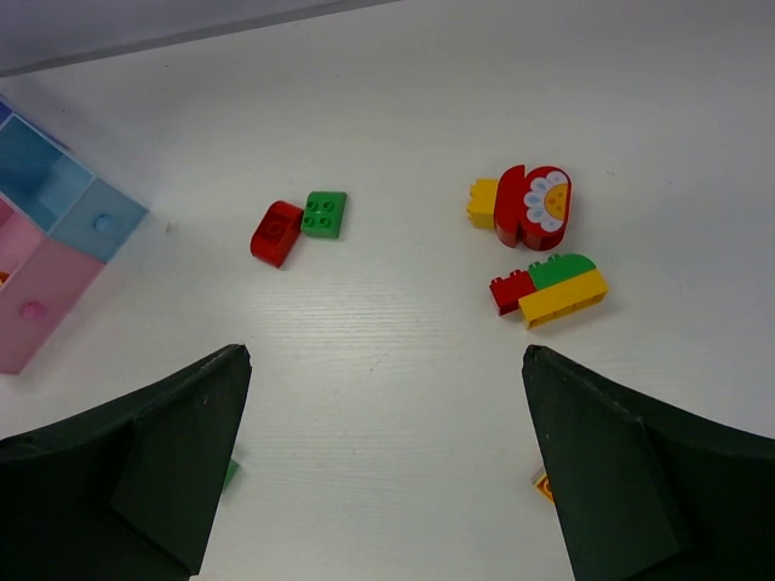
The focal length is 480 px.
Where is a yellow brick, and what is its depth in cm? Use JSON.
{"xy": [566, 297], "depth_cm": 35.5}
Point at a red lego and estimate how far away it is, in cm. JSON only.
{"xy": [273, 241], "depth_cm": 45.0}
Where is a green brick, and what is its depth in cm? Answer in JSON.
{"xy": [323, 211], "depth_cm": 44.6}
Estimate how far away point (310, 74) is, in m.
0.523
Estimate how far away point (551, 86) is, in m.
0.446
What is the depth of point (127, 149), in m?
0.557
